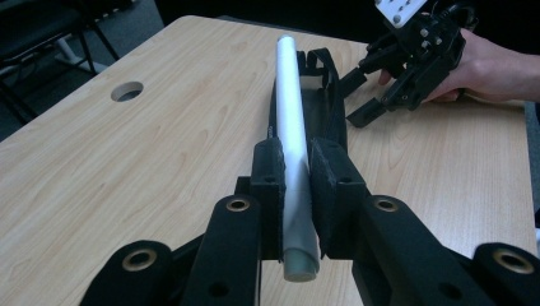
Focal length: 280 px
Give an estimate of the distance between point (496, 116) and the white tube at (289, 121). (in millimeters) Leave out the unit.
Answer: 331
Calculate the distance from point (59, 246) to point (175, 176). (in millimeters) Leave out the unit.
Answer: 125
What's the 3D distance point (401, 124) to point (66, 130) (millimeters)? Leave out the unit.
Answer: 441
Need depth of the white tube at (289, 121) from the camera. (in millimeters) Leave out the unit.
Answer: 138
